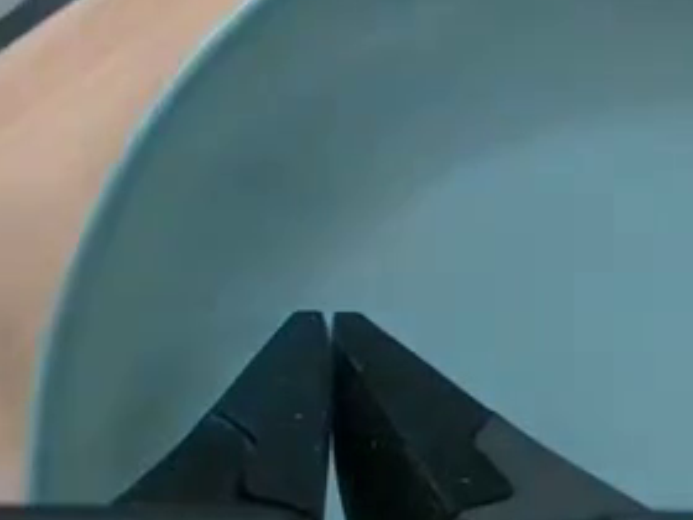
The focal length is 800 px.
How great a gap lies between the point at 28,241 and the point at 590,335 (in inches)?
4.44

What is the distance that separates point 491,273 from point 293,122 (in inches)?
1.80

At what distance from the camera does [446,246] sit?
150 millimetres

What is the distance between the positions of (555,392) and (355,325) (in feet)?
0.22

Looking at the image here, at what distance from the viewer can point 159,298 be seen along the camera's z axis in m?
0.14

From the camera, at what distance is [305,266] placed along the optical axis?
14.8 cm

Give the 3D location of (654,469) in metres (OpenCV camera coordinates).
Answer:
(0.055, 0.038, 0.155)

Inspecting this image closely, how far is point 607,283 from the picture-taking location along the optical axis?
153 millimetres

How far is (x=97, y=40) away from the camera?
0.16 metres

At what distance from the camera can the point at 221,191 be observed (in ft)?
0.46

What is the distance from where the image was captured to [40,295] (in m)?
0.16

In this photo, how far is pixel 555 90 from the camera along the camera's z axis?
0.15 meters

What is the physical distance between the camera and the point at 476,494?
0.06 meters

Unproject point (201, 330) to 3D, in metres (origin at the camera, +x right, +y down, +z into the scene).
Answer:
(-0.026, 0.013, 0.143)

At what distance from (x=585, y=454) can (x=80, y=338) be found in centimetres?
9.3

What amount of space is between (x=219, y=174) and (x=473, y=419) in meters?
0.08

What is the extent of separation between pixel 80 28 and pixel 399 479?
0.13 metres

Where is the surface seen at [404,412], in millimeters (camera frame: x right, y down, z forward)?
(5, 14, 77)
